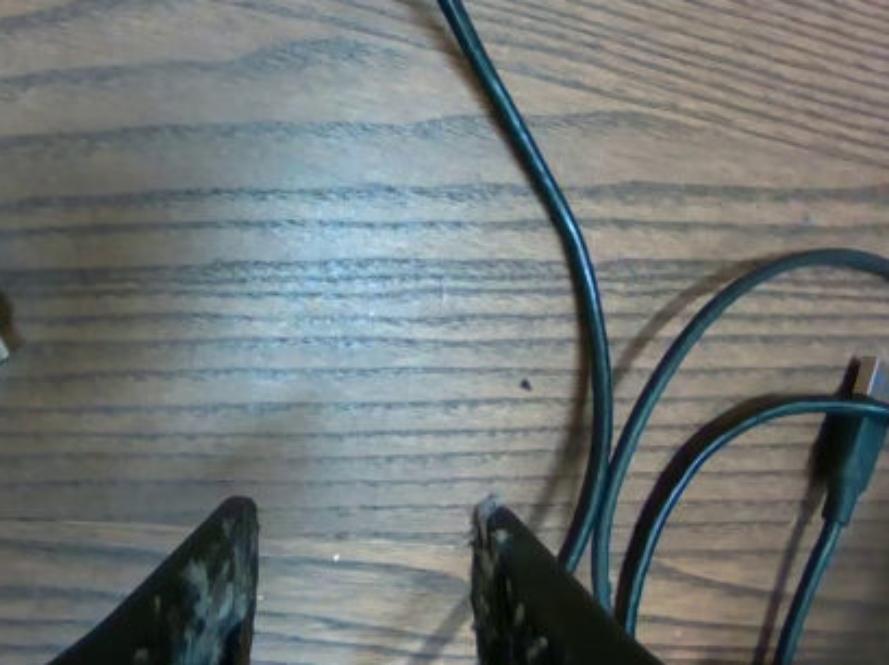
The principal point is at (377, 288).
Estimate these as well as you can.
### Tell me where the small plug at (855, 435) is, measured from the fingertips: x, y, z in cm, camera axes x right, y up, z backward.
[14.0, -0.9, -10.7]

